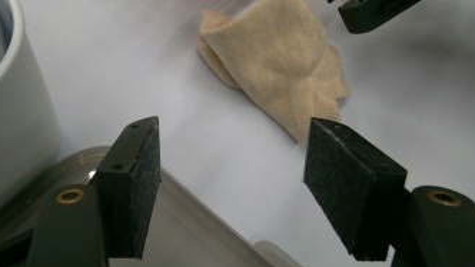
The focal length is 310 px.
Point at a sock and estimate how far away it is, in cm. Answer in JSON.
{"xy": [279, 57], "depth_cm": 16.8}
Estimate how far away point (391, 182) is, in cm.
7.0
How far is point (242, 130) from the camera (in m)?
0.180
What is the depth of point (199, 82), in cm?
18.9
